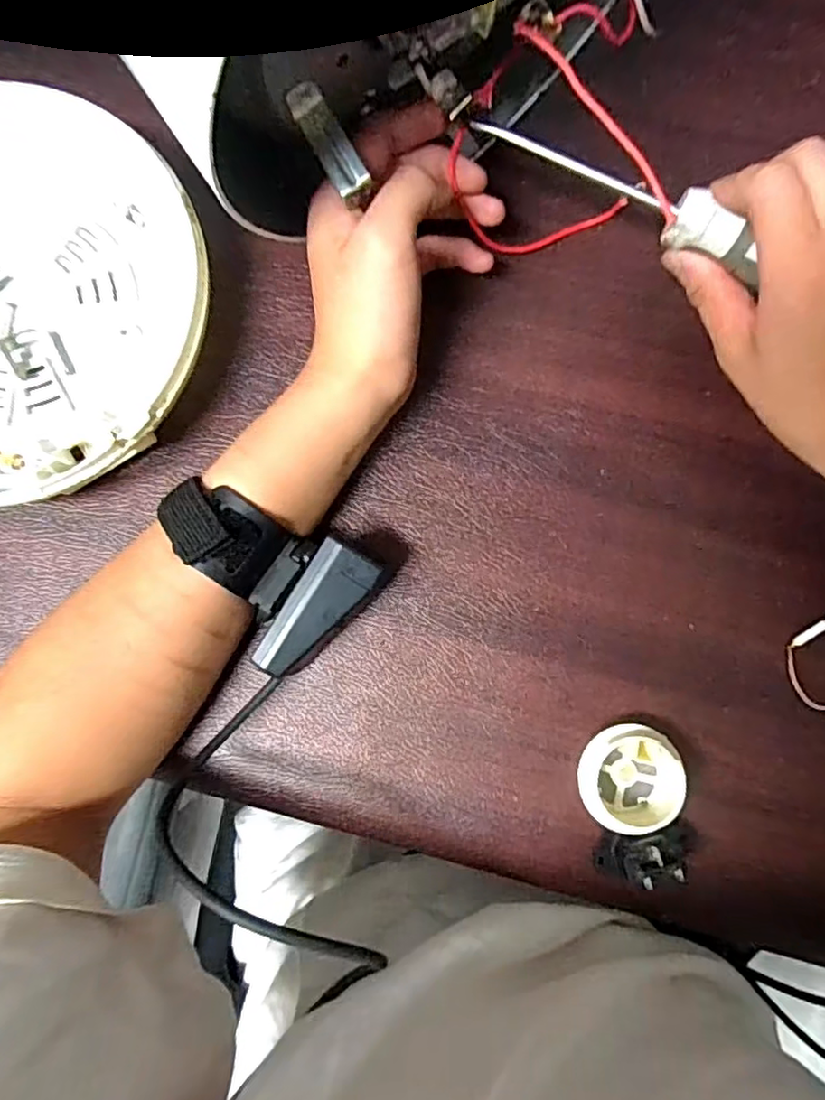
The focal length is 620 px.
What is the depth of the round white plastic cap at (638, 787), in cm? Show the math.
Opposite edges: (631, 722), (631, 836)
Real size ≈ 5.3 cm
Apparent size = 836 − 722 = 114 px
Depth = focal length × real size ÷ apparent size = 620 × 5.3 ÷ 114 = 28.8 cm
